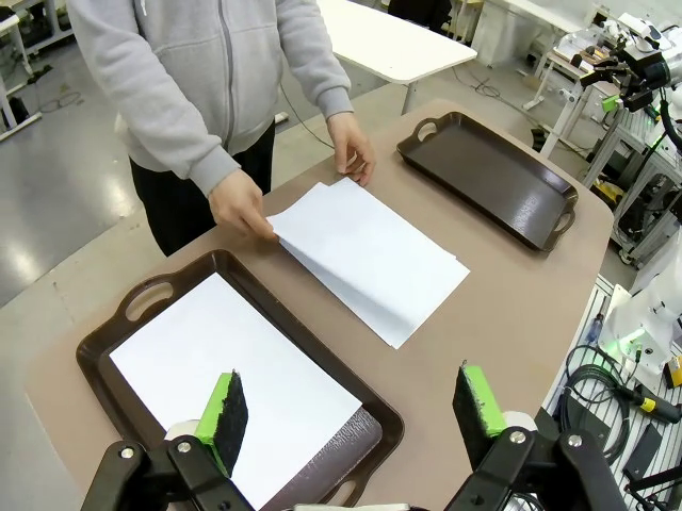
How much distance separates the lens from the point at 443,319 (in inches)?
23.02

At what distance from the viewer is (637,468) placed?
548 millimetres

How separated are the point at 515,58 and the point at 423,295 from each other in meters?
4.349

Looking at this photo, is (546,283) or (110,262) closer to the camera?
(546,283)

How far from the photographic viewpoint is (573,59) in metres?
1.559

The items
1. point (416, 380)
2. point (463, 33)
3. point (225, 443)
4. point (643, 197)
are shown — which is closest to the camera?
point (225, 443)

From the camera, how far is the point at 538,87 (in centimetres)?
324.8

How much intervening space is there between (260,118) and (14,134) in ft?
9.276

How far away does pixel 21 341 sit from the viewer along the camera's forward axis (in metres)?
1.275

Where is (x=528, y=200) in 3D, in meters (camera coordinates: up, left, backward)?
(0.131, -0.428, -0.782)

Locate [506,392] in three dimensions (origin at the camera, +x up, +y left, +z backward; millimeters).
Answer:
(-201, -258, -521)

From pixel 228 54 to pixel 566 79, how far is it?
447.4 centimetres

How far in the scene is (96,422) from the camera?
423 millimetres

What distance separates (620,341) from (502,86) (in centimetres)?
317.6

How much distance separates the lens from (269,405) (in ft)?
1.547

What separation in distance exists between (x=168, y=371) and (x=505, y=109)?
3.272m

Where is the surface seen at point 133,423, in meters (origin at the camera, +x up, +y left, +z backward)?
(-0.216, 0.267, -0.428)

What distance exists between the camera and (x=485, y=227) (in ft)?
2.359

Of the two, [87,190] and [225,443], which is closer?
[225,443]

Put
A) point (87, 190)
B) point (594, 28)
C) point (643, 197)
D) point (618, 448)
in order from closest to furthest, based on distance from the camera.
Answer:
1. point (618, 448)
2. point (87, 190)
3. point (643, 197)
4. point (594, 28)

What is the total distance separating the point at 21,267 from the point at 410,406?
197.8cm

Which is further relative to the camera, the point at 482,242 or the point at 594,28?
the point at 594,28

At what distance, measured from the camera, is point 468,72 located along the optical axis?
3223mm
